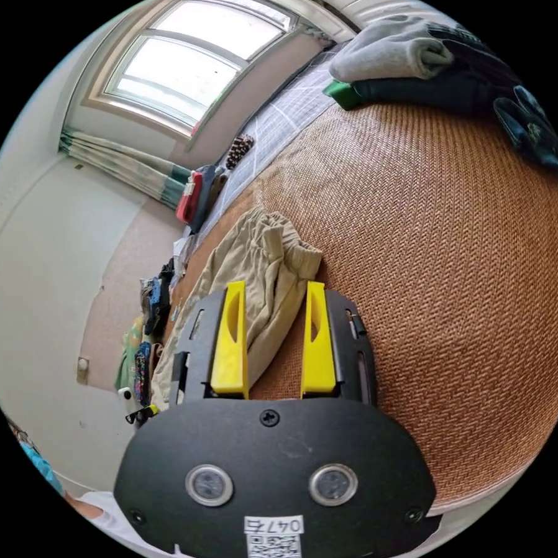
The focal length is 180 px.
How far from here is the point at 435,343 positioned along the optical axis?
0.098 m

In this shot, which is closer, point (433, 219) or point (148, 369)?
point (433, 219)

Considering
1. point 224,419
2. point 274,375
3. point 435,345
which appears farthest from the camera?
point 274,375

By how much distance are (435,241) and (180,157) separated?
258.0 centimetres

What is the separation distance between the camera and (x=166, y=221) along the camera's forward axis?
1957 millimetres

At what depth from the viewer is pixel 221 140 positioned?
5.442ft

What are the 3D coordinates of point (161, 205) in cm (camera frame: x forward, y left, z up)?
(197.8, 158.6, 100.4)

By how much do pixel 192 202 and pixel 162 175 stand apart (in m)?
1.460

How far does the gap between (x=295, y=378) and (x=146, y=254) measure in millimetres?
2132

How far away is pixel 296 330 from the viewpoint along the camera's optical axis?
0.682 feet

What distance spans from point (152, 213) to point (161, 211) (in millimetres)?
124

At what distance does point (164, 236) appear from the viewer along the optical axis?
6.150 feet

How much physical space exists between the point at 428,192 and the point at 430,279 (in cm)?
9.7

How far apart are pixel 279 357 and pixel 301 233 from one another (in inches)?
7.11

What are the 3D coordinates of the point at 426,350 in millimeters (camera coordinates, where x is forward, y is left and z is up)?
(101, -115, -55)

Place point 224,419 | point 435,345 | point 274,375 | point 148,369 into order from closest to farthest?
point 224,419 < point 435,345 < point 274,375 < point 148,369

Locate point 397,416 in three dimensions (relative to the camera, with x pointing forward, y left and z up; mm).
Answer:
(95, -96, -110)

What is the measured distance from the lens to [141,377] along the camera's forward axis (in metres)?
0.695

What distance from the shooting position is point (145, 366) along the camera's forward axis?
73.5 cm

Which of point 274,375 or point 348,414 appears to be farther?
point 274,375

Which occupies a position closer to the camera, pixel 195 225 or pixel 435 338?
pixel 435 338

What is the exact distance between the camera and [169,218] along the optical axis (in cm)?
200.0

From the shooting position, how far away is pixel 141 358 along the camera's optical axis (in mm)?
747
